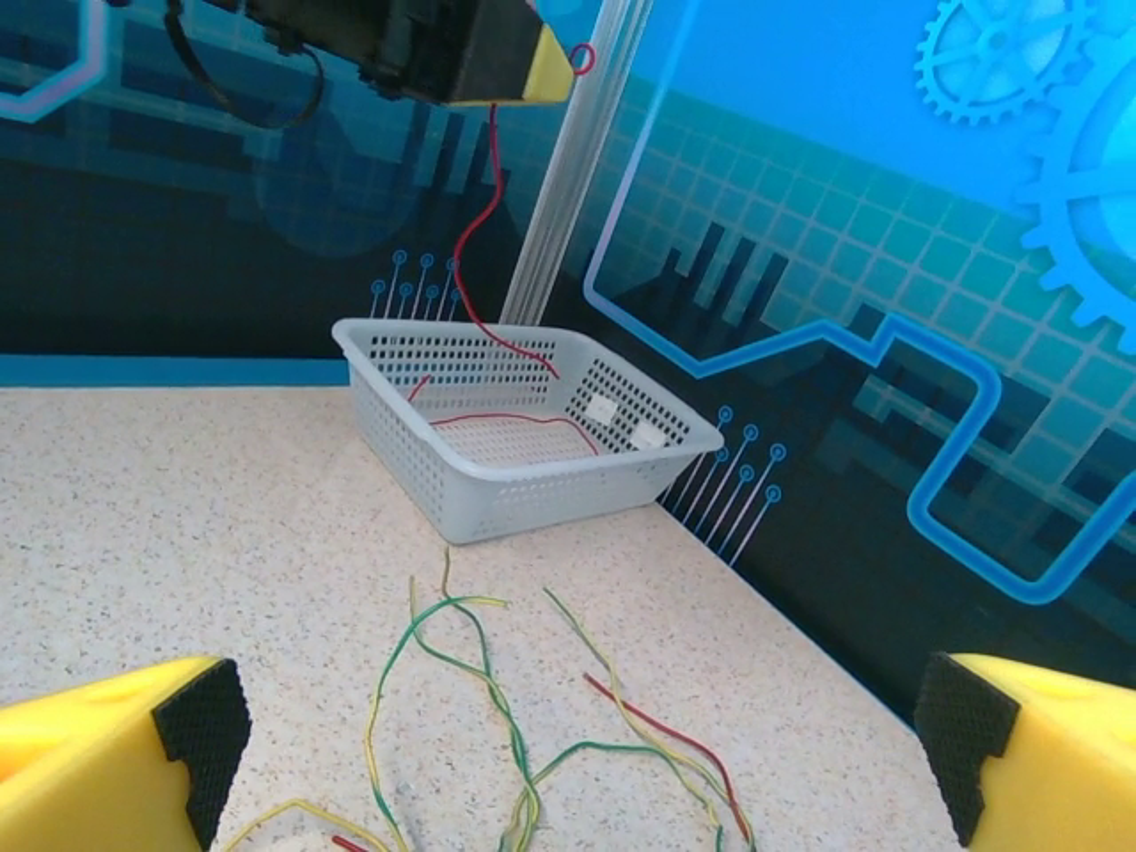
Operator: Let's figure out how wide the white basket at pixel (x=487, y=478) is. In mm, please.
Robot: About 363 mm across.
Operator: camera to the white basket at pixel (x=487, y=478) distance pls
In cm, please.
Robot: 51 cm or so.
